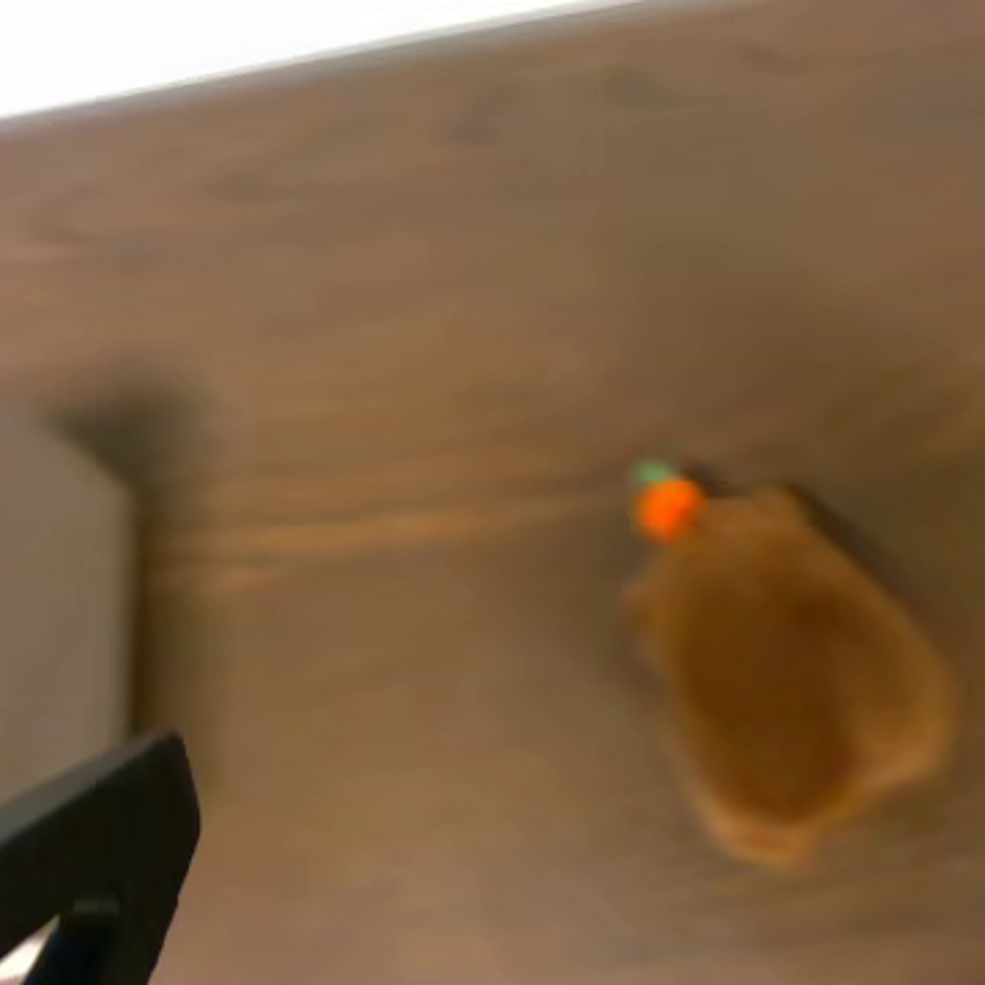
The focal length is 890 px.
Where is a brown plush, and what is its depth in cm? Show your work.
Location: (805, 674)
Edge pixels: (684, 531), (865, 805)
Apparent size = sqrt((865 - 684)^2 + (805 - 531)^2) = 328 px
True size ≈ 9.7 cm
Distance = focal length * true size / apparent size = 890 * 9.7 / 328 = 26.3 cm
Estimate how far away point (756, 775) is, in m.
0.249
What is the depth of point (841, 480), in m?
0.358
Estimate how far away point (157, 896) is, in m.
0.089
